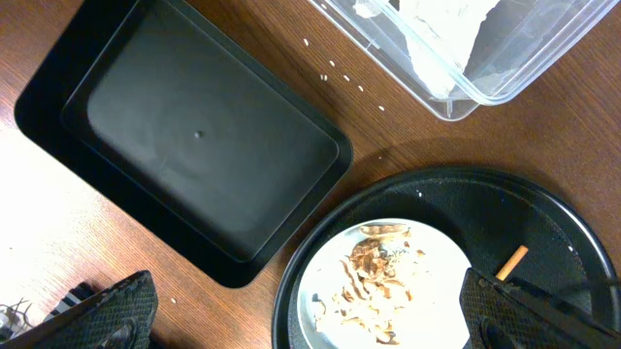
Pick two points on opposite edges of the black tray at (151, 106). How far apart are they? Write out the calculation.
Real size ≈ 28.0 cm
Edge pixels: (62, 35), (303, 220)
Apparent size = sqrt((303 - 62)^2 + (220 - 35)^2) = 304 px
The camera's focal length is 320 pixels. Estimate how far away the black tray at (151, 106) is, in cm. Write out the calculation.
Depth = focal length * real size / apparent size = 320 * 28.0 / 304 = 29.5 cm
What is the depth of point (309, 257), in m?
0.326
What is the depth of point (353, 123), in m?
0.322
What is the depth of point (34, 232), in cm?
34.0
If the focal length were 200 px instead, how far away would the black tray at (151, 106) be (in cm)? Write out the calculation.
Depth = focal length * real size / apparent size = 200 * 28.0 / 304 = 18.4 cm
